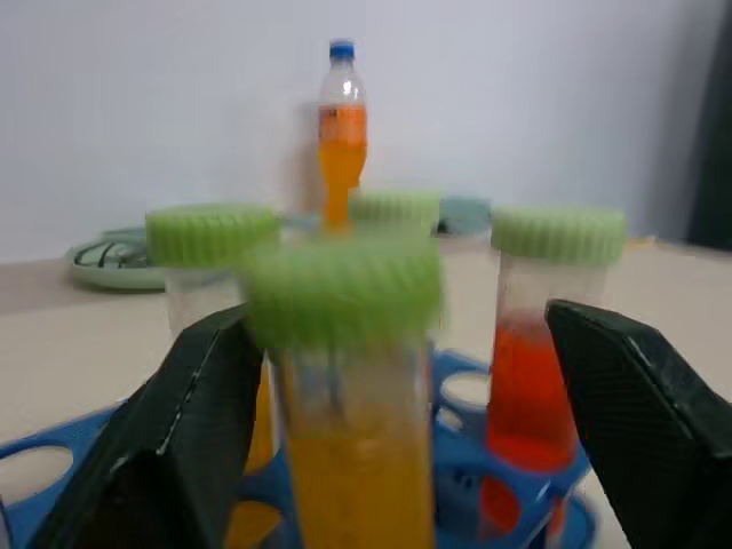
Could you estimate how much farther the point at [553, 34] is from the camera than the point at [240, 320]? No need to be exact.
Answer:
28 inches.
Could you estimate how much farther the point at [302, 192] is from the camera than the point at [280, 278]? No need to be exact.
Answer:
23 inches.
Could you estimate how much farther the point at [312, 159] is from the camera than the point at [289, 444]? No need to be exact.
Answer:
23 inches.
